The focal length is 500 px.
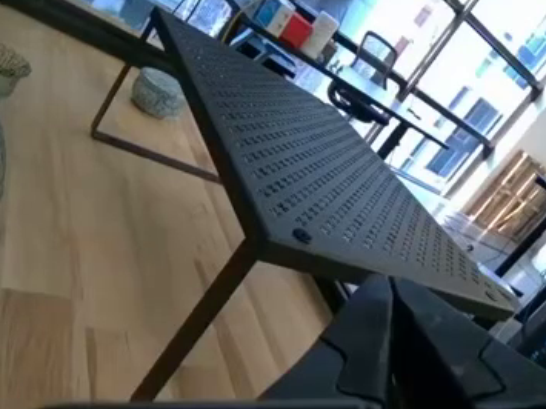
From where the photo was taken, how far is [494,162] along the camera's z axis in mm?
4152

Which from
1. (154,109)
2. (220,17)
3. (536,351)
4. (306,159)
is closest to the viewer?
(306,159)

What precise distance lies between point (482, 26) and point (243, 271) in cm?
389.9

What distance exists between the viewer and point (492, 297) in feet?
1.073

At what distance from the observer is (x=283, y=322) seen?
16.63 inches

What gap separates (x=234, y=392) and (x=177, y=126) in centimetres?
38.3

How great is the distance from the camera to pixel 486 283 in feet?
1.113

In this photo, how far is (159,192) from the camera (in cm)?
48.3

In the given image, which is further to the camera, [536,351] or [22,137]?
[536,351]

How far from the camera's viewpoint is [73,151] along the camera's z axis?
1.513ft

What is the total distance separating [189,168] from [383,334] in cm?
50.0

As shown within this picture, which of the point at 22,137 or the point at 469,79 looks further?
the point at 469,79

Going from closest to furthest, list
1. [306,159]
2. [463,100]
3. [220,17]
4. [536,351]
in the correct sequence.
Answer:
[306,159] < [536,351] < [220,17] < [463,100]

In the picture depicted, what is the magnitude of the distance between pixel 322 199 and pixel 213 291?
0.282 feet

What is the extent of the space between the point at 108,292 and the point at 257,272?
15.1cm

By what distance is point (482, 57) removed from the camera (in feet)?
12.043

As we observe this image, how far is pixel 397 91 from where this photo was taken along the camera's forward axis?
3671 mm

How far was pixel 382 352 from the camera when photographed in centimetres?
6.9

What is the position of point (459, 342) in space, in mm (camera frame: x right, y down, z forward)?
(27, 20, 70)

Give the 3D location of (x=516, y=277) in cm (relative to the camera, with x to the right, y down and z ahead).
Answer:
(188.3, 56.9, 365.2)

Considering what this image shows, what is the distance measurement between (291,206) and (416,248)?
10.6cm

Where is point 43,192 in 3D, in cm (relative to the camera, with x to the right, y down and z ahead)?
(-16.3, -0.8, 39.1)

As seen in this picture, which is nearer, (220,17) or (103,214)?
(103,214)
